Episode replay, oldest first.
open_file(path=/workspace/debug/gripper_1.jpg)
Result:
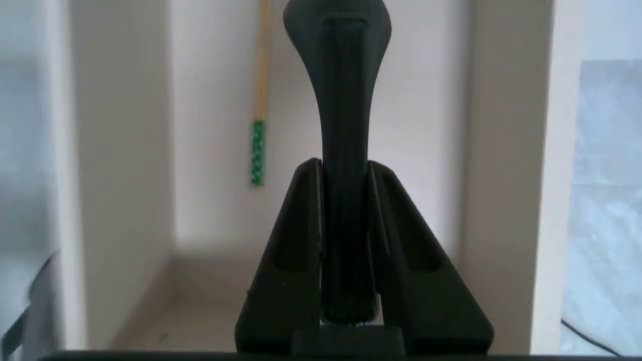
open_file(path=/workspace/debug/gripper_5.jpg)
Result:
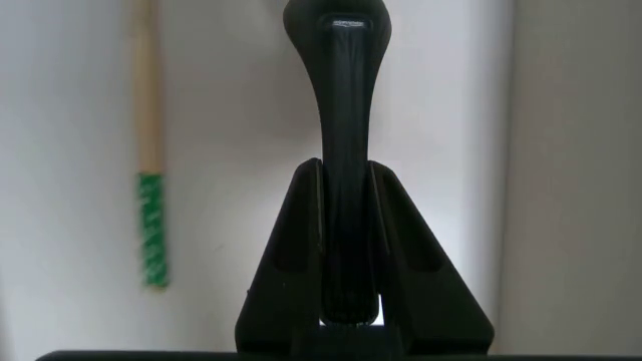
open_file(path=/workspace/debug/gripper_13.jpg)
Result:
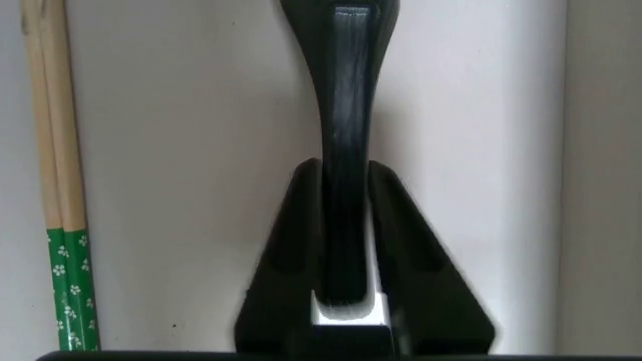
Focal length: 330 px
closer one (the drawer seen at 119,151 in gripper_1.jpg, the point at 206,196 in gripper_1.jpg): the drawer seen at 119,151 in gripper_1.jpg
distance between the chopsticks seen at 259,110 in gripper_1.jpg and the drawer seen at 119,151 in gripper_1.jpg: 15 cm
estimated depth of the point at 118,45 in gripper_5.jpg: 20 cm
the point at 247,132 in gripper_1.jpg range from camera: 38 cm
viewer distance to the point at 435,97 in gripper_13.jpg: 15 cm
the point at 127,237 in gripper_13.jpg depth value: 16 cm
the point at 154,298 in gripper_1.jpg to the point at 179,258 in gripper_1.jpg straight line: 5 cm
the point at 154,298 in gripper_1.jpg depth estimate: 35 cm
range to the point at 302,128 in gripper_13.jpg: 15 cm
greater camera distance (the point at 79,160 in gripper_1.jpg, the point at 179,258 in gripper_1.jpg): the point at 179,258 in gripper_1.jpg
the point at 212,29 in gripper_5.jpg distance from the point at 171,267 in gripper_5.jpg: 16 cm
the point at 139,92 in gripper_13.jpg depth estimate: 15 cm
